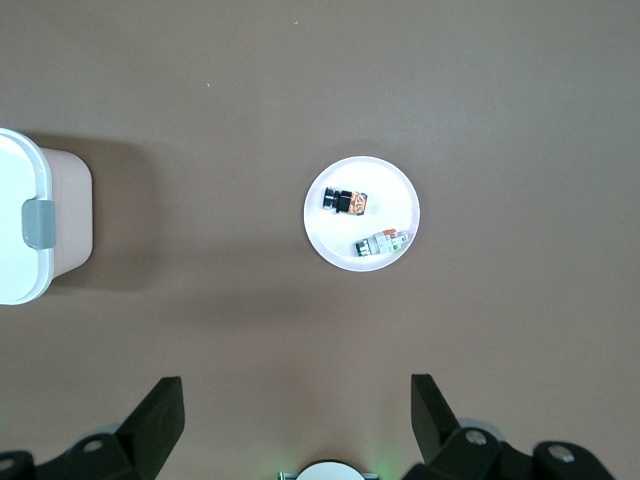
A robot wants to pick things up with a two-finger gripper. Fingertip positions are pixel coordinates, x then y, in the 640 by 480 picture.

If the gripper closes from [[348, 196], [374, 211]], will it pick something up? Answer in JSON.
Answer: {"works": false, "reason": "finger_hits_object"}

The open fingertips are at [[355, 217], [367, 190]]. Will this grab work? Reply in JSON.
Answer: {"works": true}

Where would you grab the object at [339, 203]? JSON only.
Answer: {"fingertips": [[342, 217], [347, 184]]}

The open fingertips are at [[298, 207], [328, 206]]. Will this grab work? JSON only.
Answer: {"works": false, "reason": "blocked"}

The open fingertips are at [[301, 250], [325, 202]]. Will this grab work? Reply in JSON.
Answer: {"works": false, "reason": "slips"}

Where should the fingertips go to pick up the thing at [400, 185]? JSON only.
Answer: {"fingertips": [[394, 196], [418, 184]]}

